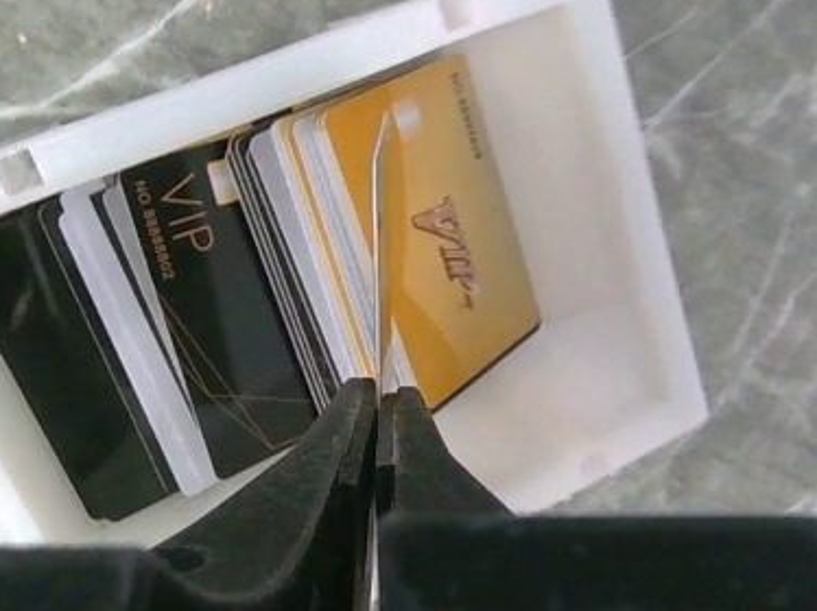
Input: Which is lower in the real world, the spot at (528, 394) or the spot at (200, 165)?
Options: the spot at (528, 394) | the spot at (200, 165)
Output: the spot at (200, 165)
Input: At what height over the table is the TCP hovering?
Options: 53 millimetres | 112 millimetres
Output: 112 millimetres
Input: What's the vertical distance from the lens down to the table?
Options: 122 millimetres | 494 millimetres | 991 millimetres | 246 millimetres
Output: 246 millimetres
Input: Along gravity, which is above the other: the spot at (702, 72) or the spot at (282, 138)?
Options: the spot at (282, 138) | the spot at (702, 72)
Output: the spot at (282, 138)
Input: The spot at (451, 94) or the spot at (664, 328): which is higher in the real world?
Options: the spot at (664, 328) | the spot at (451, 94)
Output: the spot at (664, 328)
